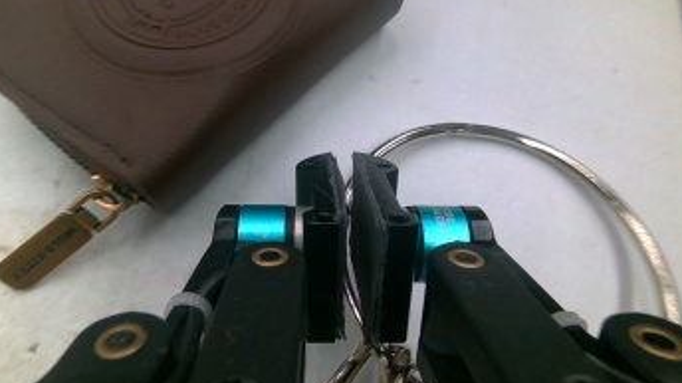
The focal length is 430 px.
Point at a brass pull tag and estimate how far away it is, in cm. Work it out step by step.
Pixel: (70, 231)
Edges: (4, 283), (111, 191)
Apparent span = √((111 - 4)² + (283 - 191)²) = 141 px
True span ≈ 3.5 cm
Distance = focal length · true span / apparent span = 430 · 3.5 / 141 = 10.7 cm
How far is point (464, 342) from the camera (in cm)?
5.9
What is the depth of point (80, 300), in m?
0.108
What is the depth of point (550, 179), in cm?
13.0
